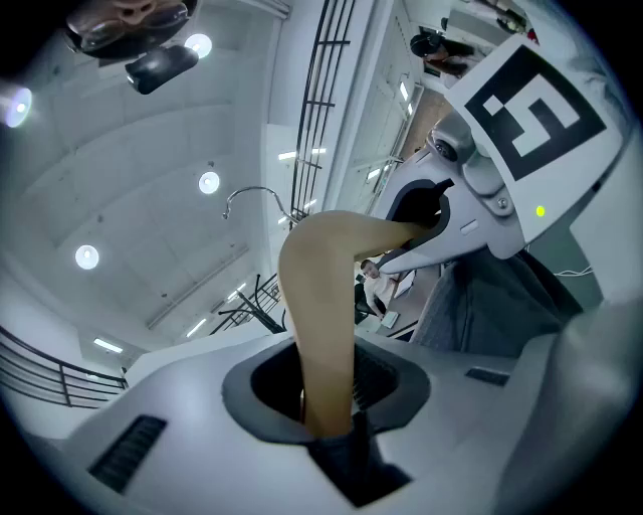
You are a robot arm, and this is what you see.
The 3D distance between the surface at <335, 341> and the surface at <450, 175> comes to 0.139 metres.
The distance from the camera to the surface at <453, 228> comes out to 0.089 metres.
The surface at <450, 175> lies at roughly 0.083 metres from the camera.
Measured in 3D, the distance from the surface at <189, 179> to the surface at <313, 319> is 4.826 metres.
Of the surface at <313, 319> and the surface at <387, 264>, the camera is closer to the surface at <313, 319>.
Of the surface at <189, 179> and the surface at <341, 342>, the camera is closer to the surface at <341, 342>.
In this image, the depth of the surface at <335, 341> is roughly 0.078 metres.
